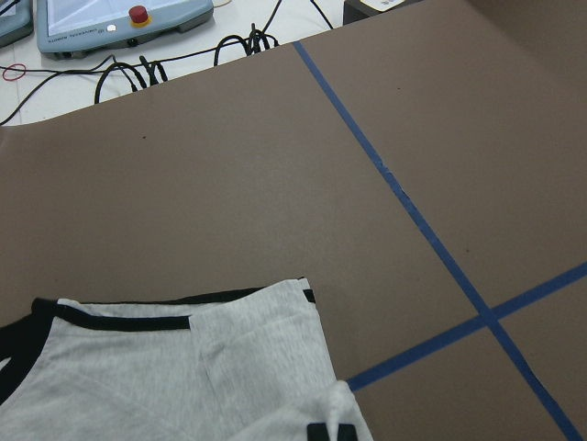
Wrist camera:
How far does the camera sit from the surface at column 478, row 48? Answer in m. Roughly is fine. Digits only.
0.52
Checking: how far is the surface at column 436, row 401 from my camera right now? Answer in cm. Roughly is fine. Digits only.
31
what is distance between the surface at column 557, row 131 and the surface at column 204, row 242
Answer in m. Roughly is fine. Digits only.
0.38
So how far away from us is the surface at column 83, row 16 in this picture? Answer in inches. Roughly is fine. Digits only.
29
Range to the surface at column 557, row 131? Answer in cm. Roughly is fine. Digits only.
45
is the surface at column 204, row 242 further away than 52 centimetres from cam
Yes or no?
no
